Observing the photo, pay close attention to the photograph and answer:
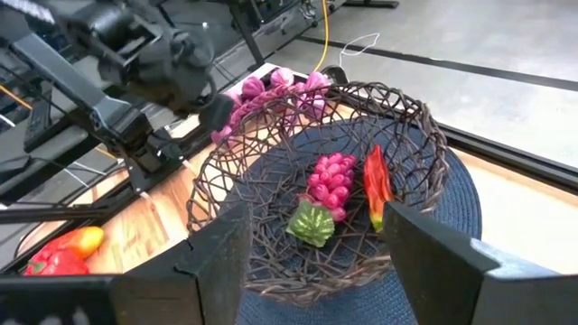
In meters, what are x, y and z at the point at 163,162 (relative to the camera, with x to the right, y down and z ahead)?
(-0.282, 0.001, 0.629)

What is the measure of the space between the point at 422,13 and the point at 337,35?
783 mm

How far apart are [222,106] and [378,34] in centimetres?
252.5

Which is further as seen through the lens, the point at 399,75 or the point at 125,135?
the point at 399,75

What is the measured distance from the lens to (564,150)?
1.28 m

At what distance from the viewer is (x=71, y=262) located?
0.48 metres

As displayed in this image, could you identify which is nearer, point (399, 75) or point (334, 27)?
point (399, 75)

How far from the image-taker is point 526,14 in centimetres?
202.9

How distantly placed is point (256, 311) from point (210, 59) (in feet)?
1.14

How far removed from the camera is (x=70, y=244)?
510mm

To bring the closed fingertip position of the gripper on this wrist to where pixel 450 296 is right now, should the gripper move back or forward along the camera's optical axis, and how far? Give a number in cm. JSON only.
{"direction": "back", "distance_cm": 4.1}

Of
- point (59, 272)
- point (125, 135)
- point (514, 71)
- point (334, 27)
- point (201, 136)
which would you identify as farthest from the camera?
point (334, 27)

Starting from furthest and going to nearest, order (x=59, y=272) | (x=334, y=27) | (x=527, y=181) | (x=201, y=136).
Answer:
(x=334, y=27) > (x=201, y=136) > (x=59, y=272) > (x=527, y=181)

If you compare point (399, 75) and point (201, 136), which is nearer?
point (201, 136)

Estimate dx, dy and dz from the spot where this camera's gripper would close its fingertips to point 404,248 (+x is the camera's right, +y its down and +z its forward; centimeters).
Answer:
(2.3, 0.8, -2.0)

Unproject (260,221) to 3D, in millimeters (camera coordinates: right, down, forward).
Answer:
(-51, 89, 438)

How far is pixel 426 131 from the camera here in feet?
1.08

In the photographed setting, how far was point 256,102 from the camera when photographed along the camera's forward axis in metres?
0.62

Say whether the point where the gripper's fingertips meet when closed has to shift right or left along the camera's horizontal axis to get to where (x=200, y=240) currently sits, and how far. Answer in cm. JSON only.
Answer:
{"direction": "left", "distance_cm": 3.4}

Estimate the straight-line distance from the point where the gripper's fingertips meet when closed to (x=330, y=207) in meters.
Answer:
0.25

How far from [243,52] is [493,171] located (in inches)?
133.61

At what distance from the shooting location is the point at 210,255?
2.57 inches

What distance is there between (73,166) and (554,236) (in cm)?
108.9

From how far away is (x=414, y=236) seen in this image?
3.27 inches

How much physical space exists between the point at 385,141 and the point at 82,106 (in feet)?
1.75

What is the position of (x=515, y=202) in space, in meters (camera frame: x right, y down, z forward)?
(0.252, 0.046, 0.331)

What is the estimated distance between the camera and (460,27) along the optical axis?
2221mm
